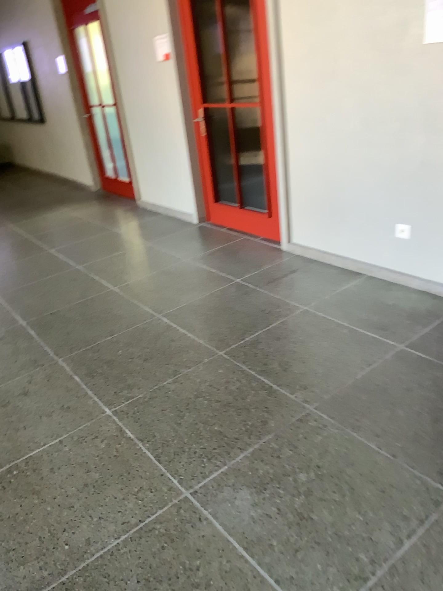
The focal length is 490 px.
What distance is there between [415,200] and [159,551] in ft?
7.74

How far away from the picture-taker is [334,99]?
314 cm

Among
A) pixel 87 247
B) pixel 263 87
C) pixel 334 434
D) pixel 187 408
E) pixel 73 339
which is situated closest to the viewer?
pixel 334 434

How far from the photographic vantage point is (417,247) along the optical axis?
120 inches

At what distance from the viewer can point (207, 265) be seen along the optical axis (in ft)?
12.7

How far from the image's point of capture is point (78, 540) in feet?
5.64

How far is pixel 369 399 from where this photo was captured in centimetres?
221

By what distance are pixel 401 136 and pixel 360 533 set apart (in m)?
2.19

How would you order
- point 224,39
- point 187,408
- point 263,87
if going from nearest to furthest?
point 187,408 → point 263,87 → point 224,39

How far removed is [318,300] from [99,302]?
1538 millimetres

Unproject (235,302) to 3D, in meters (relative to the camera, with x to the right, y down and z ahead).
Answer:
(0.10, 0.09, 3.22)

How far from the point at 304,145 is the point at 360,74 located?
665mm

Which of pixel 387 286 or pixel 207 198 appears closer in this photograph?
pixel 387 286

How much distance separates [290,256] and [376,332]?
1282 mm

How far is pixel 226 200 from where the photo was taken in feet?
14.9

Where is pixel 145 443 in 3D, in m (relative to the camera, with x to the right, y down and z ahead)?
(-0.33, 0.67, 2.13)

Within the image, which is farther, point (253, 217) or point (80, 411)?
point (253, 217)

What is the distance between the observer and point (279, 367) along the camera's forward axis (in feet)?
8.25

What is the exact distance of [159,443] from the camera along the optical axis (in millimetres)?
2121

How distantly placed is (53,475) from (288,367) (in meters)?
1.21

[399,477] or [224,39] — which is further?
[224,39]

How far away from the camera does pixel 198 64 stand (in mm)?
4410

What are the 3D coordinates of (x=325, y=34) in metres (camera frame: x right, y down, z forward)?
(0.65, -1.58, 3.04)
